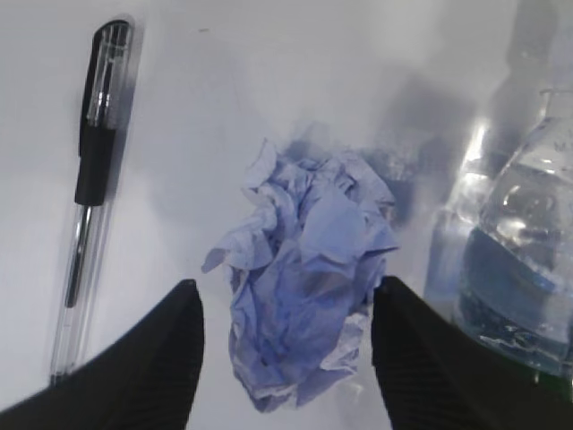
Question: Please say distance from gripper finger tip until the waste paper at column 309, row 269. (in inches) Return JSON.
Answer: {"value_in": 0.4}

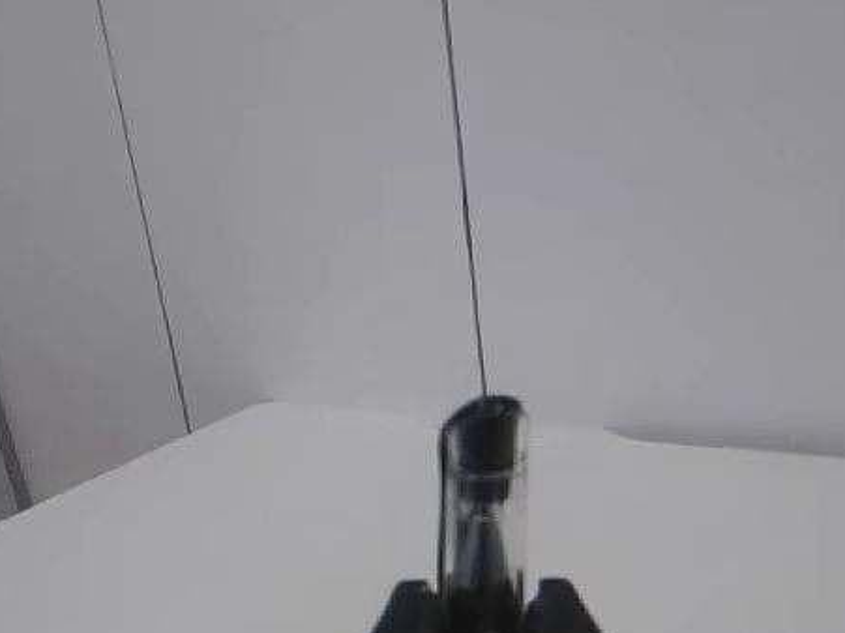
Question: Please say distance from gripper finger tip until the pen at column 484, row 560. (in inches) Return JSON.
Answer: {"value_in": 0.6}

